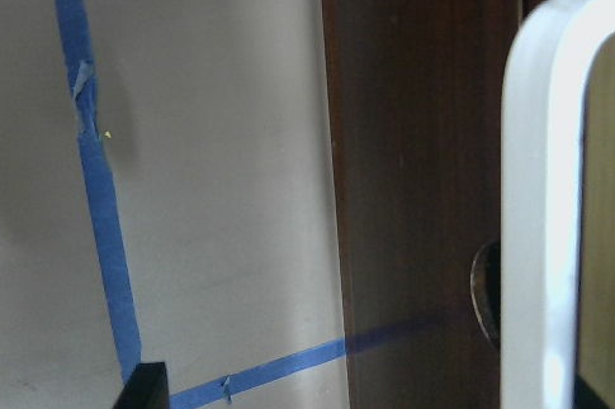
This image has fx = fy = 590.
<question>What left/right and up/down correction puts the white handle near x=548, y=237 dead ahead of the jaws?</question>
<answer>Right by 0.04 metres, up by 0.05 metres</answer>
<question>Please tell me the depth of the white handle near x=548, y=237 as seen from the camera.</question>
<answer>0.11 metres</answer>
